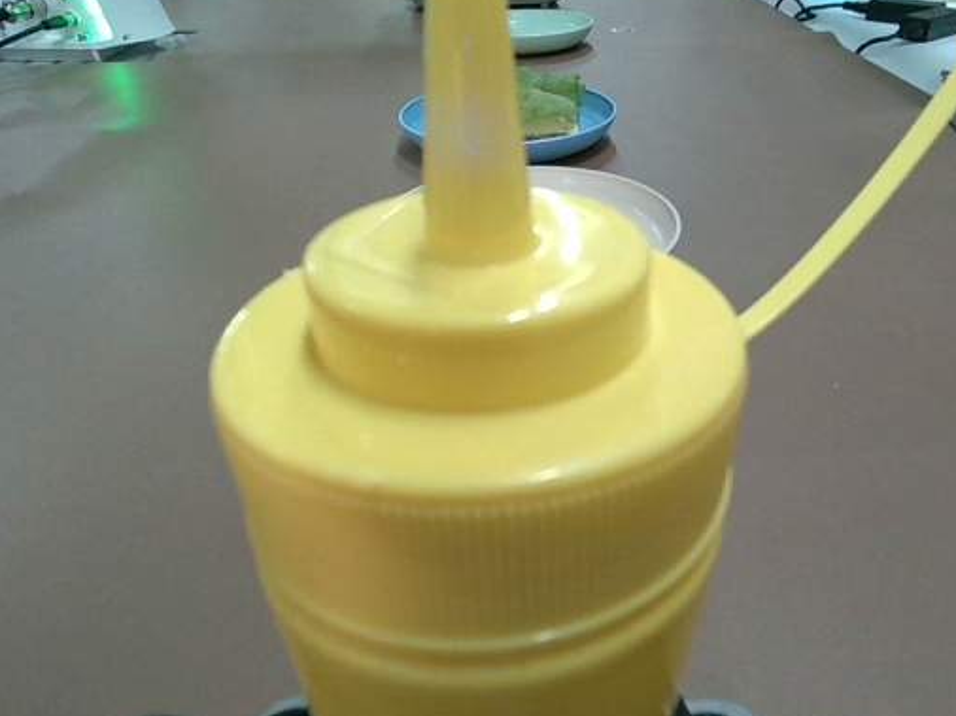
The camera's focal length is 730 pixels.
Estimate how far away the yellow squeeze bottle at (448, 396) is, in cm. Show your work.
True size: about 5.0 cm
Endpoints: (212, 396), (741, 396)
Size in the image = 741 - 212 = 529 px
Distance from the camera = focal length * true size / size in the image = 730 * 5.0 / 529 = 6.9 cm
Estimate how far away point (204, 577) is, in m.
0.272
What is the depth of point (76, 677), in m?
0.239
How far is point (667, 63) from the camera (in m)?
0.903
